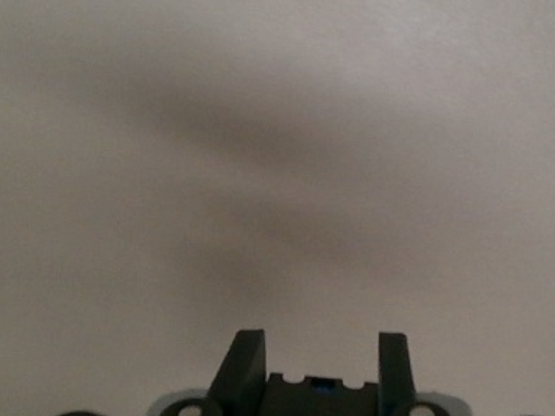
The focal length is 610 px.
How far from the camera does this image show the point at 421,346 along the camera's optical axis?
0.34 meters

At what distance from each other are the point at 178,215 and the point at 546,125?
202 millimetres

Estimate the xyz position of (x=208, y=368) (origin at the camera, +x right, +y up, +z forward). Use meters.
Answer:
(-0.037, -0.089, 0.357)

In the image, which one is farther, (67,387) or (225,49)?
(67,387)

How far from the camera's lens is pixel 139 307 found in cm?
34.9

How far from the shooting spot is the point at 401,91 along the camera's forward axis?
304 mm

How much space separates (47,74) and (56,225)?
0.08 meters

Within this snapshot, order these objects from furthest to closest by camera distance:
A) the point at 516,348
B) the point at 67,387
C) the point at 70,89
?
the point at 67,387
the point at 516,348
the point at 70,89

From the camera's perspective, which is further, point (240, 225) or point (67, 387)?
point (67, 387)

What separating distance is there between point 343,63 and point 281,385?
0.20 metres

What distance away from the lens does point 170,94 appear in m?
0.31

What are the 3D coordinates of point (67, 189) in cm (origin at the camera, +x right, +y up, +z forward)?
(-10.8, 1.1, 33.3)

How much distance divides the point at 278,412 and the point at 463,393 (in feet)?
0.81

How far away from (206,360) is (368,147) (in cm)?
15.1

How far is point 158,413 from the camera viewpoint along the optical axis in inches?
5.24

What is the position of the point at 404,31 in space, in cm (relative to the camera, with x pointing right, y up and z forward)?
(6.4, 9.0, 29.6)

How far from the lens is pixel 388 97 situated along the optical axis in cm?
30.6

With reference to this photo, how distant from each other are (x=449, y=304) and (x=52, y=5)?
26.0 centimetres

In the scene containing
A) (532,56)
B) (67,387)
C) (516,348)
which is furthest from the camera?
(67,387)

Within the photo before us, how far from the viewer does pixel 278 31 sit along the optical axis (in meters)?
0.30

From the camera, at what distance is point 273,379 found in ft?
0.50

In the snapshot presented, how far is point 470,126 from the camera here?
30.7 centimetres
